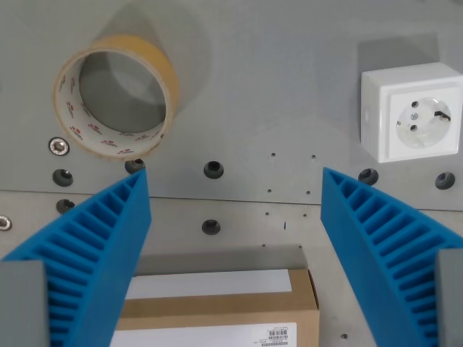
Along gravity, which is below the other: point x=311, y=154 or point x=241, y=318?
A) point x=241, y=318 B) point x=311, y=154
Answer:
B
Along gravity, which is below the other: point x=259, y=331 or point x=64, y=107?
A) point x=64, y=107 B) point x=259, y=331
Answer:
A
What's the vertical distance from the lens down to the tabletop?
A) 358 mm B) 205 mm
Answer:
A
